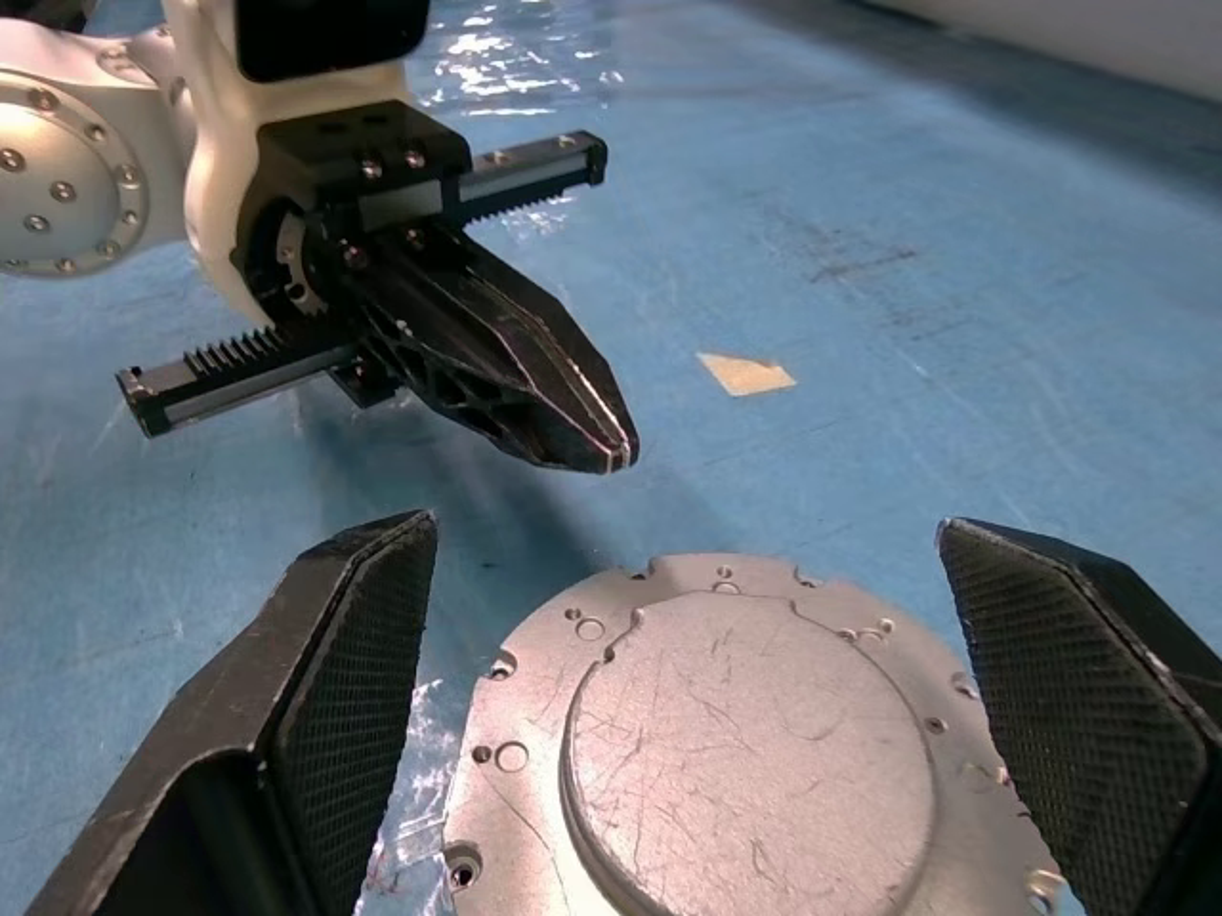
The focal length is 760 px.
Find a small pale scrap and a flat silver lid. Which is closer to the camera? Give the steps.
Small pale scrap: at (747, 373), depth ≈ 27.3 cm
Flat silver lid: at (755, 735), depth ≈ 10.6 cm
Comparison: 10.6 < 27.3
Closer: flat silver lid
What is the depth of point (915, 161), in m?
0.426
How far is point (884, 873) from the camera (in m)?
0.092
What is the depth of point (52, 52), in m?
0.182
